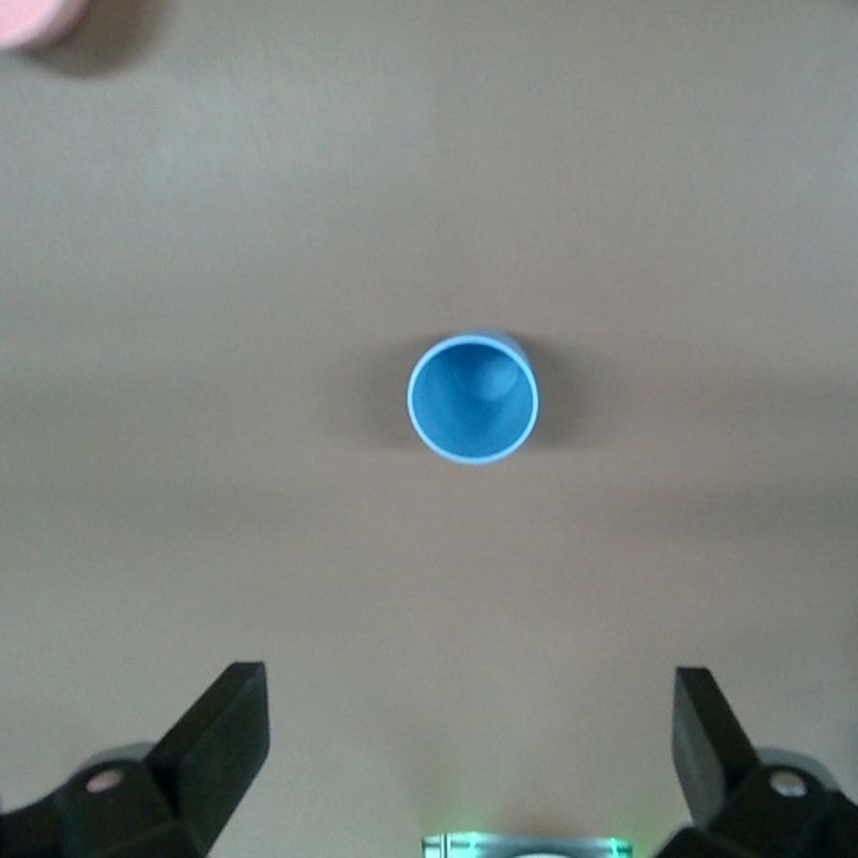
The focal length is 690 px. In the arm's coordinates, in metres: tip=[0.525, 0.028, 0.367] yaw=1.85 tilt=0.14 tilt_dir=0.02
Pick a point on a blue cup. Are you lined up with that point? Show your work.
Blue cup: pixel (472, 388)
Going straight down, the gripper lands at: (518, 403)
Error right in the picture ≈ -0.036 m
Error up in the picture ≈ 0.001 m
Picture right, in the arm's axes = (cos(yaw), sin(yaw)) = (cos(1.85), sin(1.85)) = (-0.276, 0.961)
Picture up, in the arm's axes = (-sin(yaw), cos(yaw)) = (-0.961, -0.276)
Move = error right × picture right + error up × picture up = -0.036 × (-0.276, 0.961) + 0.001 × (-0.961, -0.276) = (0.009, -0.035) m
Target = tip + move = (0.525, 0.028) + (0.009, -0.035) = (0.534, -0.007) m
Length of the move = √(0.009² + (-0.035)²) = 0.036 m
Lined up (within 0.02 m)? 0.036 ≥ 0.02, so no
